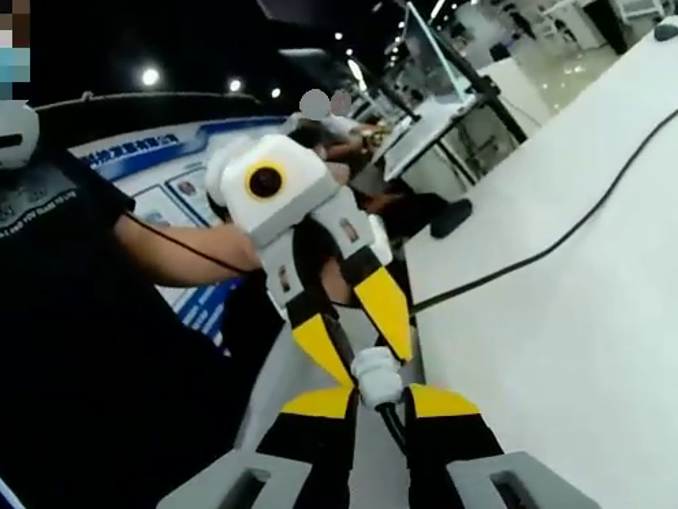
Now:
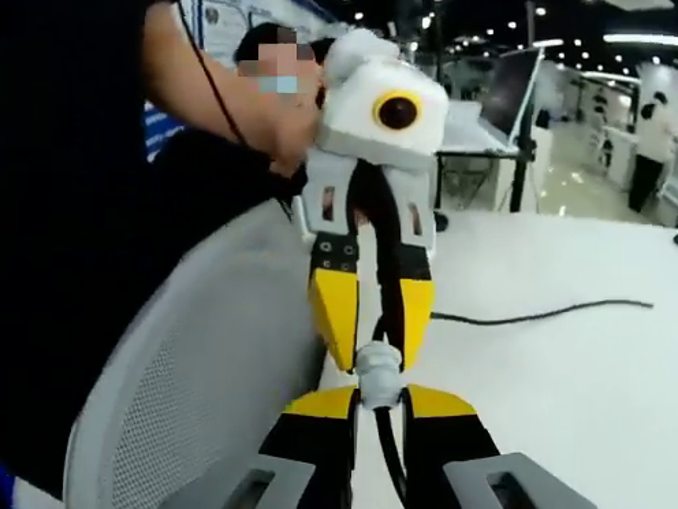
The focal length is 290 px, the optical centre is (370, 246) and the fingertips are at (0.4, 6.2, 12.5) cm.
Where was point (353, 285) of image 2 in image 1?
[319, 323]
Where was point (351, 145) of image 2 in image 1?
[271, 227]
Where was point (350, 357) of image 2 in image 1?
[347, 376]
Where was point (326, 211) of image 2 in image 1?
[285, 286]
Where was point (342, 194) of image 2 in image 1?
[290, 264]
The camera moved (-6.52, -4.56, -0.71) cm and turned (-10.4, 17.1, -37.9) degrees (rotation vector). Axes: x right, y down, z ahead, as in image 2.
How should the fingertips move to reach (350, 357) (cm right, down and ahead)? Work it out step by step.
Match in image 1: (347, 376)
Lens distortion: small
Without the rotation = (347, 376) rotated by (10.4, -17.1, 37.9) degrees = (200, 259)
Shift in x = 200 - 350 = -150 px
Pixels from centre = 200 - 370 = -170 px
Depth = (focal length · move right - pixels from centre · move ahead) / shift = (290 · (-6.52) - (-170) · (-0.71)) / (-150) = (-1890.8 - 120.7) / (-150) = -2011.5 / (-150) = 13.4 cm
Right of the camera ≈ -1.0 cm
Down from the camera ≈ 5.4 cm
Offset = (right, down, depth) - fingertips = (-1.0, 5.4, 13.4) - (0.4, 6.2, 12.5) = (-1.4, -0.8, 0.9) cm
Between the fingers? maybe
